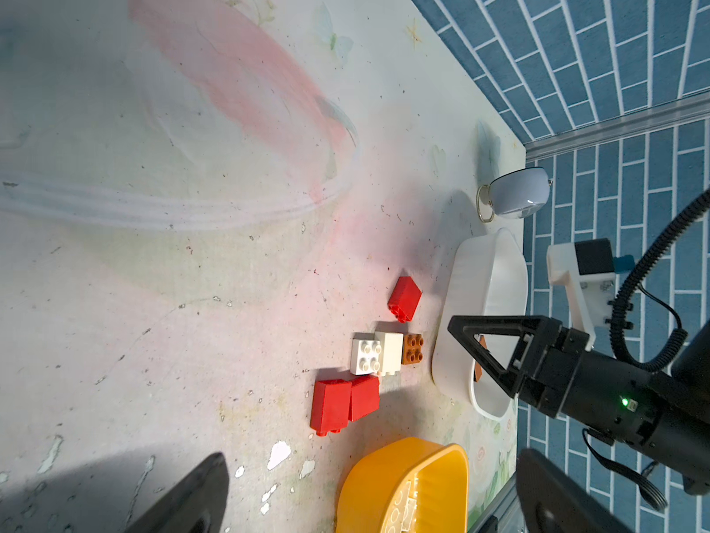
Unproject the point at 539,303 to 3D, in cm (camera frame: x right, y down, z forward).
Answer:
(46.0, 8.7, 70.9)

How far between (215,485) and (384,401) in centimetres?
27.3

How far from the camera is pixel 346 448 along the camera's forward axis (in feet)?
0.94

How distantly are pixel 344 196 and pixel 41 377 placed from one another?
0.761 ft

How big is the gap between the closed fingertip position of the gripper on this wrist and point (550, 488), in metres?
0.05

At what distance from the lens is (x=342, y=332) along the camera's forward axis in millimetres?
288

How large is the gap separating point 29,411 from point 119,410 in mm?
35

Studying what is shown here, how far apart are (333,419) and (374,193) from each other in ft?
0.70

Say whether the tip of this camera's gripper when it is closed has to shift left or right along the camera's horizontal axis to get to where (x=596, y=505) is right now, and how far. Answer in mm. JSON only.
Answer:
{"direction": "right", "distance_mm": 51}

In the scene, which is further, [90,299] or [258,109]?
[258,109]

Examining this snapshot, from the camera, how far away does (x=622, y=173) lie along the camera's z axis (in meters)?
0.63

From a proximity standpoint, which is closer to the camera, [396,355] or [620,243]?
[396,355]

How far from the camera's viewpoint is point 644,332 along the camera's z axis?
1.856 feet

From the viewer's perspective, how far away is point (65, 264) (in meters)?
0.16

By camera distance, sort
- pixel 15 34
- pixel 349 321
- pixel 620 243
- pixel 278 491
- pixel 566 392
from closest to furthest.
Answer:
pixel 15 34
pixel 566 392
pixel 278 491
pixel 349 321
pixel 620 243

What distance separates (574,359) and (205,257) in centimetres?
26.1

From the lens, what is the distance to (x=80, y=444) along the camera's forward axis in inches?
6.29

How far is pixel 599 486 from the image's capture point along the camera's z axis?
58.7 cm

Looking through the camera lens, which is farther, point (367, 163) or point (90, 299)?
point (367, 163)

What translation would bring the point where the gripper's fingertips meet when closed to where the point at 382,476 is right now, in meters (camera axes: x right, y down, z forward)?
(0.021, 0.122, 0.170)

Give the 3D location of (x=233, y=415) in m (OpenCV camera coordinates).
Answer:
(-0.087, 0.101, 0.214)

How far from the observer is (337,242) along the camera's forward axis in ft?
0.94

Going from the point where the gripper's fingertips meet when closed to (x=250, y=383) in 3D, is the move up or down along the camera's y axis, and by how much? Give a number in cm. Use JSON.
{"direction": "down", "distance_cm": 2.4}

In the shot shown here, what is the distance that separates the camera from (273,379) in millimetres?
236

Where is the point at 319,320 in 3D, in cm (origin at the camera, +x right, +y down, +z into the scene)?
(-3.2, 4.7, 27.0)

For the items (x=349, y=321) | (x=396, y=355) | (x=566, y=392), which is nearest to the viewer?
(x=566, y=392)

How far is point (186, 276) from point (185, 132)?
3.38 inches
